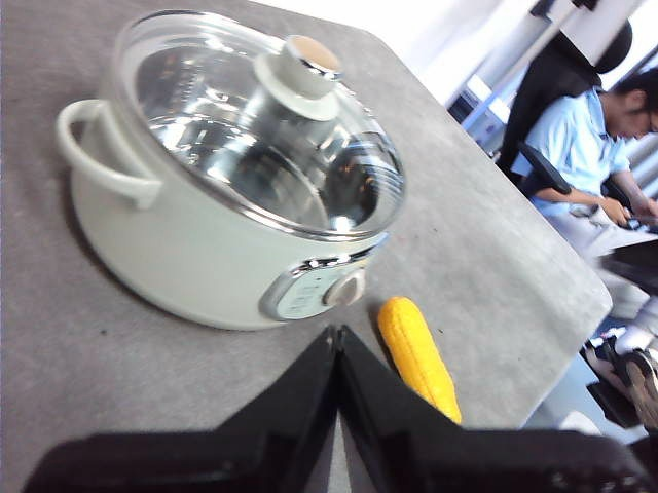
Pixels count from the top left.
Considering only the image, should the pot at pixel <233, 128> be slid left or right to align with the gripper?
Right
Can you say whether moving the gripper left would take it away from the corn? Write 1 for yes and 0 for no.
1
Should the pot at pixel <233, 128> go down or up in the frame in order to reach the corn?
Down
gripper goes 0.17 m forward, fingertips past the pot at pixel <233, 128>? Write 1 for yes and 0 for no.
0
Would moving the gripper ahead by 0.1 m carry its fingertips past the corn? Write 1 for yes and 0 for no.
0
